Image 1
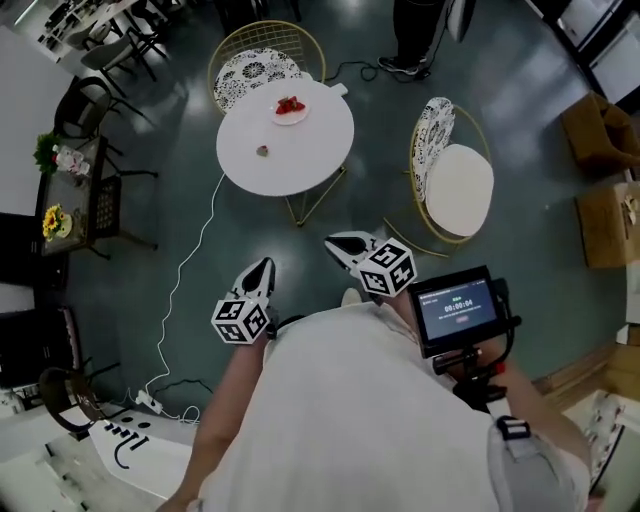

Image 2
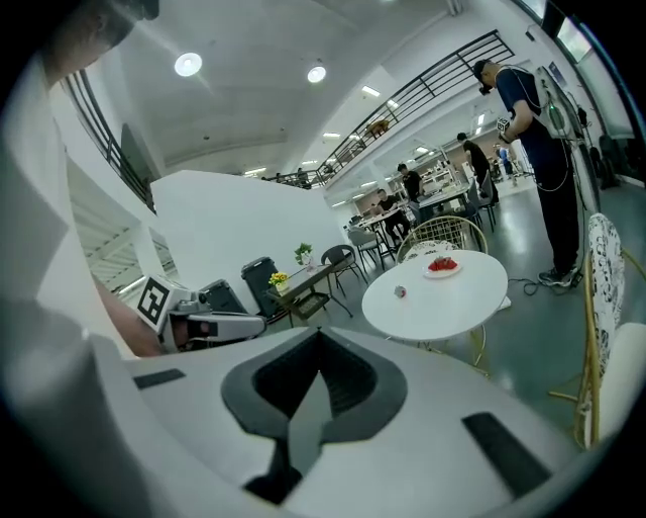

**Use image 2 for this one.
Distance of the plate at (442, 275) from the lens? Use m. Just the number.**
0.44

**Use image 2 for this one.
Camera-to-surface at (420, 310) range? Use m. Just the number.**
0.37

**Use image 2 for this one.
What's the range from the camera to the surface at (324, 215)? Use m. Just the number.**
4.25

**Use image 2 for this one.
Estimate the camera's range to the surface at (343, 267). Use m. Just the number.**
2.43

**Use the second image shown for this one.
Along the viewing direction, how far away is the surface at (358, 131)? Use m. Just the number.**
4.35

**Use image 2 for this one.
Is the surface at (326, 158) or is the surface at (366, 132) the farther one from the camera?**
surface at (326, 158)

